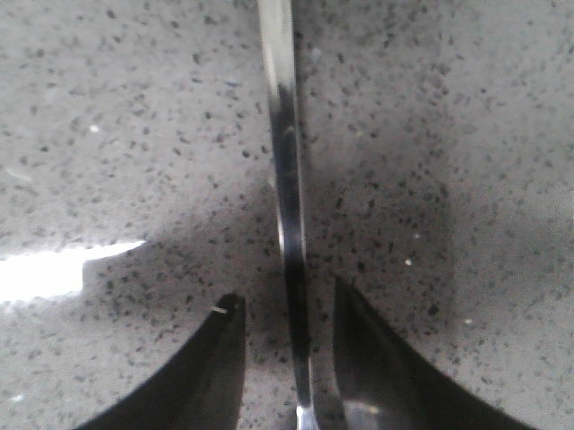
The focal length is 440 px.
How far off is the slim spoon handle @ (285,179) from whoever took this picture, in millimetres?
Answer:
About 128 mm.
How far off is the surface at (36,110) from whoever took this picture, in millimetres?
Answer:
About 119 mm.
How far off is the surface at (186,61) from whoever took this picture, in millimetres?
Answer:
About 121 mm.
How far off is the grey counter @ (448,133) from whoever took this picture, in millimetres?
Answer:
About 132 mm.
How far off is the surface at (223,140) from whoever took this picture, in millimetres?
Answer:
About 125 mm.
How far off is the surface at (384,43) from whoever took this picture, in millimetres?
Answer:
About 126 mm.
